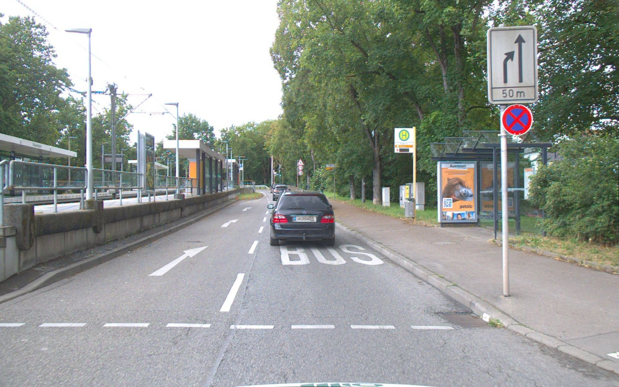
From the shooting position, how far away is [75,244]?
1071 centimetres

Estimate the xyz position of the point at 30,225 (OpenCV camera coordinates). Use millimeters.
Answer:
(-4675, 553, 8566)

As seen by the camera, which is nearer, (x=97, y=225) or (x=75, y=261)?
(x=75, y=261)

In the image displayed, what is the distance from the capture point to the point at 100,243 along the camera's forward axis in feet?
40.1

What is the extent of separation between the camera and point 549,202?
12412 mm

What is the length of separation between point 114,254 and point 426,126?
46.8ft

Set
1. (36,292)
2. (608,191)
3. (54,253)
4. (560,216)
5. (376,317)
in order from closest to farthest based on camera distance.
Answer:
(376,317) < (36,292) < (54,253) < (608,191) < (560,216)

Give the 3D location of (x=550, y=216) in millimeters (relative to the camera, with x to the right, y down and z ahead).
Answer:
(5932, 625, 13084)

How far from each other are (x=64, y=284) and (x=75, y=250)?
234cm

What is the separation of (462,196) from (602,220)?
7.20m

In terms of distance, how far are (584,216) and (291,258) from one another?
6.70m

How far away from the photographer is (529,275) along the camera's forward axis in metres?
8.63

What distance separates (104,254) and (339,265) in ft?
16.3

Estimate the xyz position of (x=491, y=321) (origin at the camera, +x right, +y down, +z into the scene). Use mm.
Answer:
(2199, 1546, 6456)

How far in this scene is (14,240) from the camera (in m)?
8.28

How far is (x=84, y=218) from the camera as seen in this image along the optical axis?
10945mm

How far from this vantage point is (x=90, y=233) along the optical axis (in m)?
11.5

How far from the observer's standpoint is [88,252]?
1109cm

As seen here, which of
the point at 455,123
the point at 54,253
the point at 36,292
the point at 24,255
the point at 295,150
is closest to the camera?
the point at 36,292

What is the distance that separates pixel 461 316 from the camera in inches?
267

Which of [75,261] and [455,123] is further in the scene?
[455,123]

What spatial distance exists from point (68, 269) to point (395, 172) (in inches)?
1410

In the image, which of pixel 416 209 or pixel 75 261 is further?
pixel 416 209
